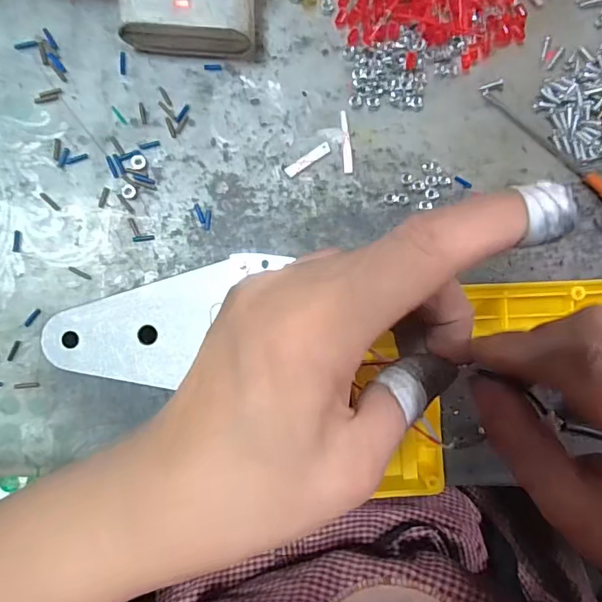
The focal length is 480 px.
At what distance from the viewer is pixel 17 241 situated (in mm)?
243

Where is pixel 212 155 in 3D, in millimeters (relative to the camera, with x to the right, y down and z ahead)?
(-45, -75, 253)

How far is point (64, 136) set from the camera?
0.810 feet

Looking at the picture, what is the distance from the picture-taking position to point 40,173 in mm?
246

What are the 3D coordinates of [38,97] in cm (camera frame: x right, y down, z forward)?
(-12.8, -9.9, 24.5)

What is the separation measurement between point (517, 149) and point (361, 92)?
0.10 m

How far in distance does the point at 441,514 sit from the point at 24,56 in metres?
0.38

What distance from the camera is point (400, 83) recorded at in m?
0.26

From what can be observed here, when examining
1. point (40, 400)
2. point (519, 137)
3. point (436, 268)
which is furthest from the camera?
point (519, 137)

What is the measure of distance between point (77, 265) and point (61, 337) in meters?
0.04

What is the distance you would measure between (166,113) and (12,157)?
0.08 metres

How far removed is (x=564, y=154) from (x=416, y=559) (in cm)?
25.4

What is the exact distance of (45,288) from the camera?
0.800 feet

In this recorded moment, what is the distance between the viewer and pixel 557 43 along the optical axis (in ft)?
0.88

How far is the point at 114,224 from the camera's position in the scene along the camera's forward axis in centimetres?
24.7

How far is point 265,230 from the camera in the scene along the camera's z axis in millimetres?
253

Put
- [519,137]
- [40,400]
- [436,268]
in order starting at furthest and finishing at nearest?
[519,137]
[40,400]
[436,268]

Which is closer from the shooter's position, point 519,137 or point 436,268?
point 436,268

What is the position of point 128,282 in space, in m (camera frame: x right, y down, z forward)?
(-0.086, -0.009, 0.247)

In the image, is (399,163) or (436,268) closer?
(436,268)

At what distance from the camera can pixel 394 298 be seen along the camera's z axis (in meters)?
0.11

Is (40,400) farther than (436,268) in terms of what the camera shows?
Yes

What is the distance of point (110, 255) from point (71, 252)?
0.02 meters
